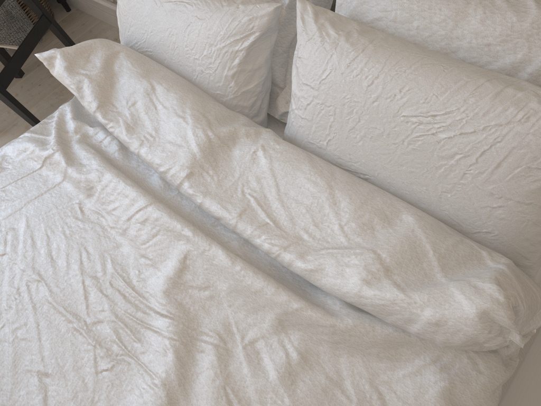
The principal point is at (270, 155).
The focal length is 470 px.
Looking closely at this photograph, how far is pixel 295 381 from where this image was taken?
0.69 m

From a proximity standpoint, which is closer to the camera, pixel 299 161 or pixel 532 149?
pixel 532 149

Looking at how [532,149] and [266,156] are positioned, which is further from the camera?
[266,156]

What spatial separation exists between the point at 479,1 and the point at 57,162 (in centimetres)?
90

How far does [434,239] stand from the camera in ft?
2.23

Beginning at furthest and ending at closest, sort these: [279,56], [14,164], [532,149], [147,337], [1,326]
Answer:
[14,164]
[279,56]
[1,326]
[147,337]
[532,149]

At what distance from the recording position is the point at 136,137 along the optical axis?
3.24 ft

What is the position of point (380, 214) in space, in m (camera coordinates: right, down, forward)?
(0.17, 0.09, 0.73)

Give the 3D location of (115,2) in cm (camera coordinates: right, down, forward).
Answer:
(-68, -68, 205)

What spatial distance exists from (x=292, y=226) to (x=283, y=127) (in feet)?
1.09

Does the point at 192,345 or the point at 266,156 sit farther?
the point at 266,156

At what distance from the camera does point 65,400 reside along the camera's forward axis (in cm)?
75

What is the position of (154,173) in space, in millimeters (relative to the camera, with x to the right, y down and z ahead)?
(-248, 36, 993)

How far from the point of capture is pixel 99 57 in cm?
108

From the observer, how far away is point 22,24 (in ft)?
7.05

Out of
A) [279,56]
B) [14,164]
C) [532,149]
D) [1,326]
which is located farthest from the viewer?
[14,164]

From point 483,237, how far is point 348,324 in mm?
247

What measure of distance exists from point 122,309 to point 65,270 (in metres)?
0.16

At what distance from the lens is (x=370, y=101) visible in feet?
2.48

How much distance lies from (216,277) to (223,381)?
161 millimetres

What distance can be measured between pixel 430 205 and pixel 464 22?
0.29 meters

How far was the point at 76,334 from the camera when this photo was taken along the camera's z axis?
0.81 meters

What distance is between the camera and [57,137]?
1075mm
